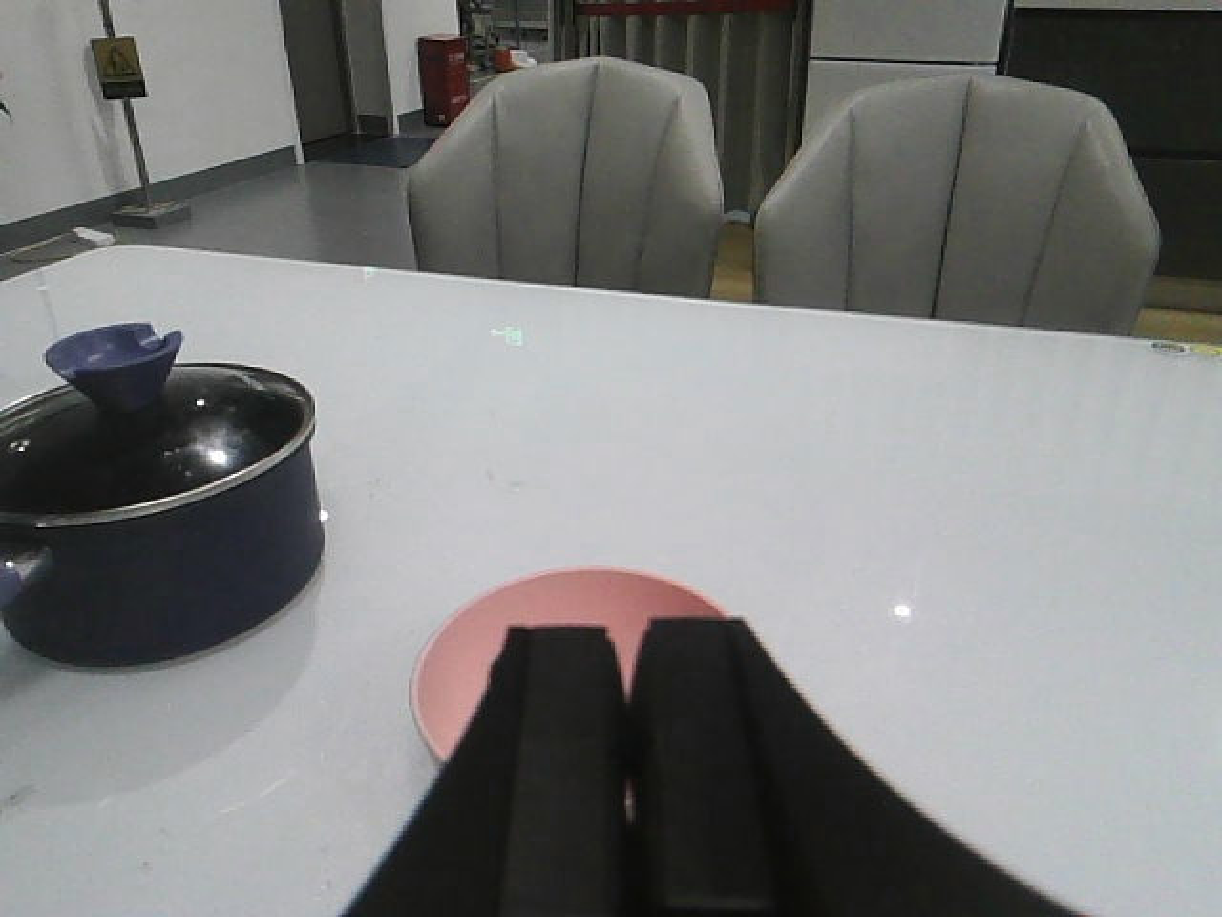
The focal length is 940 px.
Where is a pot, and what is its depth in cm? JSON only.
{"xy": [163, 526], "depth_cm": 41.3}
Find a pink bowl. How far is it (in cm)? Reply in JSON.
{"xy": [617, 600], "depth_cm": 42.4}
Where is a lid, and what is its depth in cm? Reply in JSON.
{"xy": [83, 463], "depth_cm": 46.9}
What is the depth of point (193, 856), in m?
0.36
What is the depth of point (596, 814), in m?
0.08
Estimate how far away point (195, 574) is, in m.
0.43
